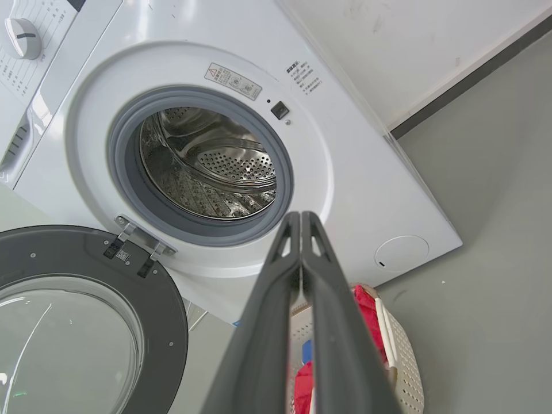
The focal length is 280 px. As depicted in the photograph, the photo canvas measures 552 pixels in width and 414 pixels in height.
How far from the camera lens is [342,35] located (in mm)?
868

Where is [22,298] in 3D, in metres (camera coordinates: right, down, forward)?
(-0.411, 0.148, 0.476)

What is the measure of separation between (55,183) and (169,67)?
328mm

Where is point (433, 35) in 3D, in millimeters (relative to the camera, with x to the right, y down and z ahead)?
(491, -535, 837)

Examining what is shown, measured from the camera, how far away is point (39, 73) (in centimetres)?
43.5

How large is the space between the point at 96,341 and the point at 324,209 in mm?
479

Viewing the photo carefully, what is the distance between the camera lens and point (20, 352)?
0.465m

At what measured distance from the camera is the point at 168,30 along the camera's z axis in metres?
0.378

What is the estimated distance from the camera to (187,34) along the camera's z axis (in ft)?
1.242

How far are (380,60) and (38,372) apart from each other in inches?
44.39

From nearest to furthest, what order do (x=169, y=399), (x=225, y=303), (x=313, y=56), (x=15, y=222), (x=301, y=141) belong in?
1. (x=313, y=56)
2. (x=301, y=141)
3. (x=169, y=399)
4. (x=225, y=303)
5. (x=15, y=222)

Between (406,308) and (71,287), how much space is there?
2.163 ft

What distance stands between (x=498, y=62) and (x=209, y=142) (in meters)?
0.971

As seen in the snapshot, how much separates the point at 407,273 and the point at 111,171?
26.29 inches

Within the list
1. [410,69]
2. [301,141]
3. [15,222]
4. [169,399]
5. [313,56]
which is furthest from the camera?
[15,222]

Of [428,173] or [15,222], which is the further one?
[15,222]

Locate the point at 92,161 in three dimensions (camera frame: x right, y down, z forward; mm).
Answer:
(-337, -84, 542)

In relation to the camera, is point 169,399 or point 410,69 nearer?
point 169,399

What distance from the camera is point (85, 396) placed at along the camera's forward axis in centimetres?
50.1

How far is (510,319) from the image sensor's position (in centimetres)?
44.8

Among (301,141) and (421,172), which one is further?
(421,172)

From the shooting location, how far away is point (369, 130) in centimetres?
43.1

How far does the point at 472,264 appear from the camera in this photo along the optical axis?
55.4 centimetres
